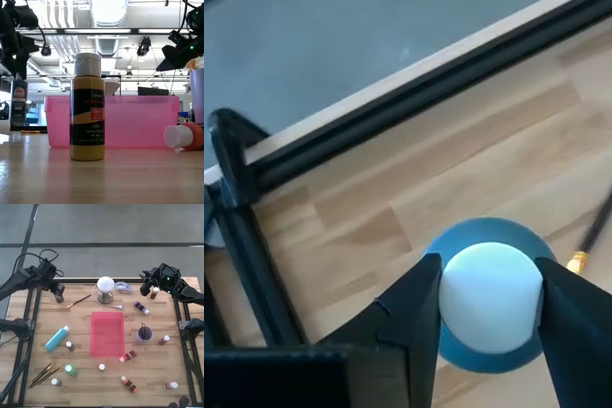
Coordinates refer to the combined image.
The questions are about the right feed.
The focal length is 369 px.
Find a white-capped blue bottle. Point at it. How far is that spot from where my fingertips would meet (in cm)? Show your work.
Where the fingertips would meet: at (487, 271), depth ~ 11.0 cm
White-capped blue bottle: at (483, 297), depth ~ 9.3 cm
Forward = object depth - fingertip depth = 9.3 - 11.0 = -1.7 cm
Right of the fingertips ~ -0.2 cm
Down from the fingertips ~ 0.4 cm
Straight-line distance = sqrt(forward**2 + right**2 + down**2) = sqrt((-1.7)**2 + (-0.2)**2 + 0.4**2) = 1.8 cm
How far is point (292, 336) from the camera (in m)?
0.26
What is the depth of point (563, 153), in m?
0.29
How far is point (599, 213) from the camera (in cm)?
28.1
